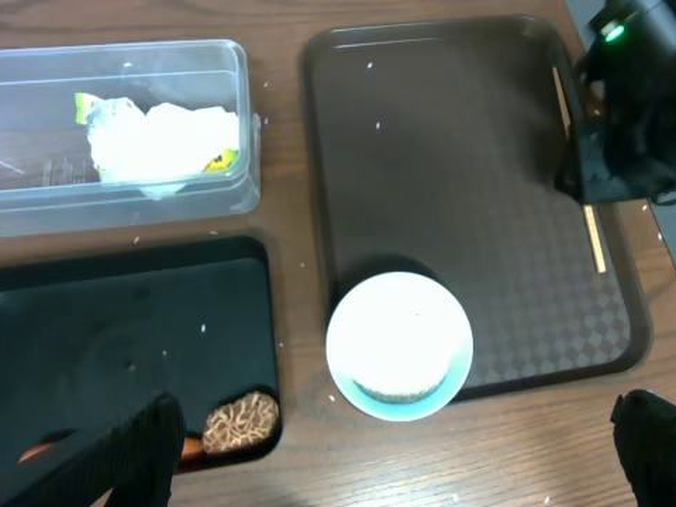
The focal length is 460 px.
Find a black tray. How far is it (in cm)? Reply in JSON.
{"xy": [434, 111], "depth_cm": 49.5}
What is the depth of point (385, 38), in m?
0.52
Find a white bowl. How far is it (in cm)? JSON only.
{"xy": [400, 304], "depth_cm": 40.8}
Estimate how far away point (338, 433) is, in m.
0.40
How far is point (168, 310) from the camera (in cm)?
41.6
